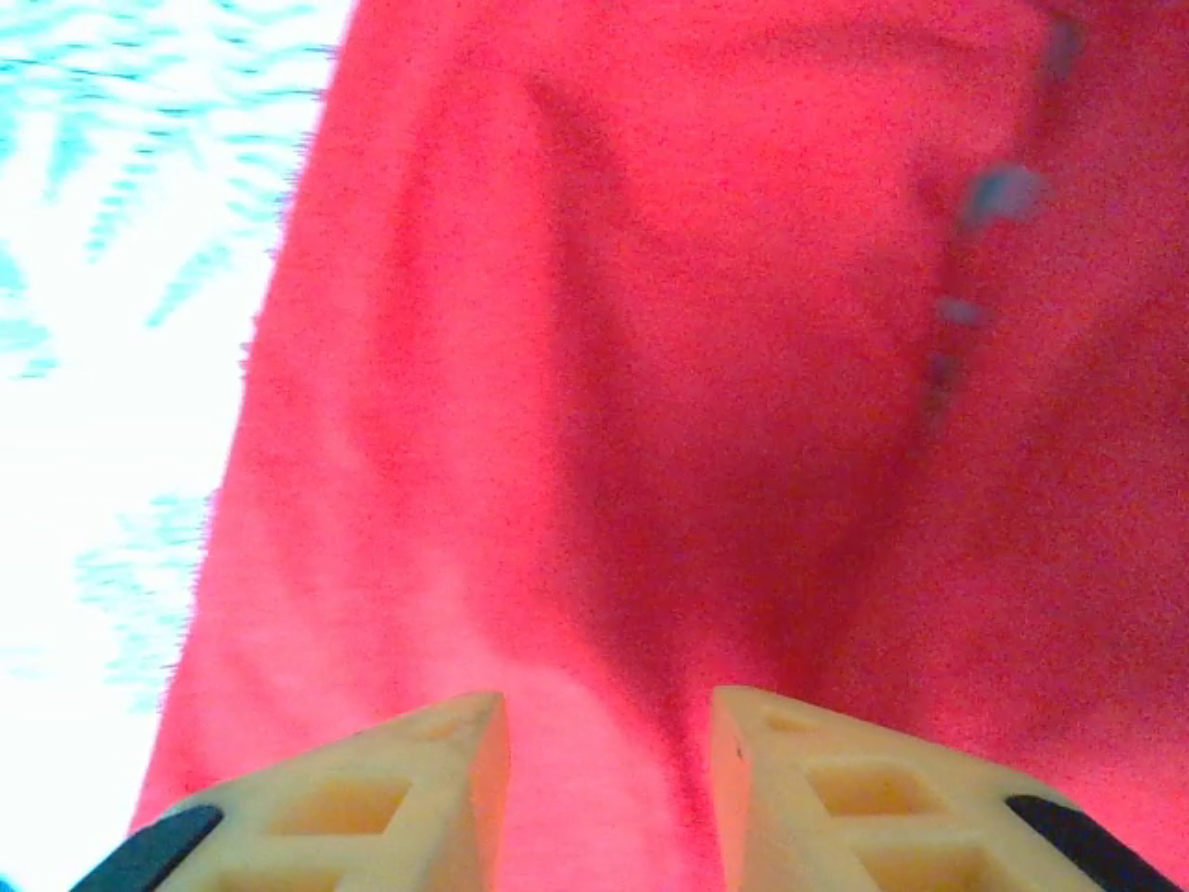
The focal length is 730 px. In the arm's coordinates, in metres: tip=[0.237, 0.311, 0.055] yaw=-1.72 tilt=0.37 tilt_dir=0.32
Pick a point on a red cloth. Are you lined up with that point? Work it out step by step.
Red cloth: at (587, 454)
Where the gripper would land: (644, 616)
Offset right in the image: about -0.010 m
Offset up in the image: about 0.031 m
Image right, in the arm's axes = (cos(yaw), sin(yaw)) = (cos(-1.72), sin(-1.72)) = (-0.149, -0.989)
Image up, in the arm's axes = (-sin(yaw), cos(yaw)) = (0.989, -0.149)
Move = offset right * image right + offset up * image up = -0.010 * (-0.149, -0.989) + 0.031 * (0.989, -0.149) = (0.032, 0.005) m
Goal = tip + move = (0.237, 0.311) + (0.032, 0.005) = (0.269, 0.316) m
Length of the move = sqrt(0.032^2 + 0.005^2) = 0.032 m
Lined up (within 0.02 m)? 0.032 >= 0.02, so no
